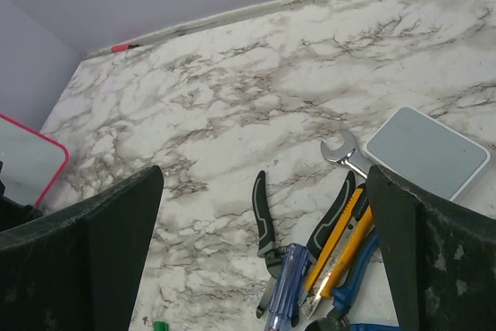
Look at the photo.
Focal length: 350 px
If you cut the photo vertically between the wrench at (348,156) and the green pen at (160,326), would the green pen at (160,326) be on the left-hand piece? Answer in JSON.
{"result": "yes"}
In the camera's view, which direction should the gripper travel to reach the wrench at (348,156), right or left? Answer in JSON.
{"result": "right"}
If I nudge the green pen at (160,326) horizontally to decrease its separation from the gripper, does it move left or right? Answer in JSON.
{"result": "right"}
